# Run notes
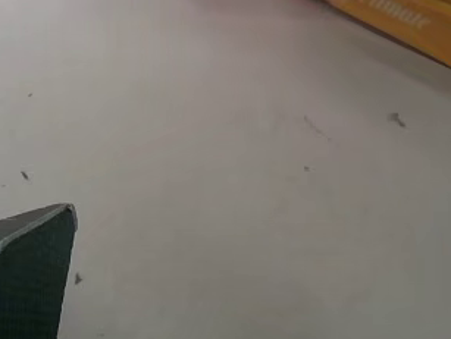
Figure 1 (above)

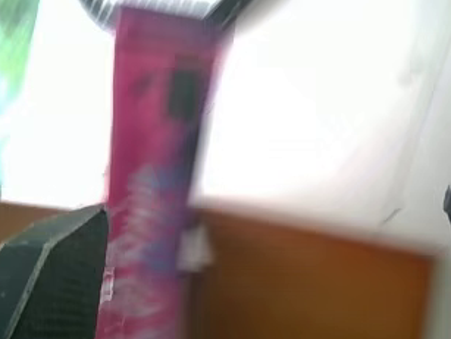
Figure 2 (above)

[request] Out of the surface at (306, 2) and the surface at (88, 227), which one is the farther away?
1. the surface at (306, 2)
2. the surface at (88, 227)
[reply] 1. the surface at (306, 2)
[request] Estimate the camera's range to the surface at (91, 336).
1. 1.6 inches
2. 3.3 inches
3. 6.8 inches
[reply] 2. 3.3 inches
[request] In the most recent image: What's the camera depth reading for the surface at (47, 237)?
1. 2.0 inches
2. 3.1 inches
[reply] 2. 3.1 inches
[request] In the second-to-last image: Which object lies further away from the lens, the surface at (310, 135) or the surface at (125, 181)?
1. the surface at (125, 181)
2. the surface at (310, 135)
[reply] 2. the surface at (310, 135)
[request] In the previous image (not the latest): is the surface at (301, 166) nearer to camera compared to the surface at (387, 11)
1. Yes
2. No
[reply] 1. Yes
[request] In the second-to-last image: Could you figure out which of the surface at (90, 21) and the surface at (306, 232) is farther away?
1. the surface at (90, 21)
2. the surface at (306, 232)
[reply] 1. the surface at (90, 21)
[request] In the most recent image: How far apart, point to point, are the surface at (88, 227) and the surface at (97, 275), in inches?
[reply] 0.3 inches
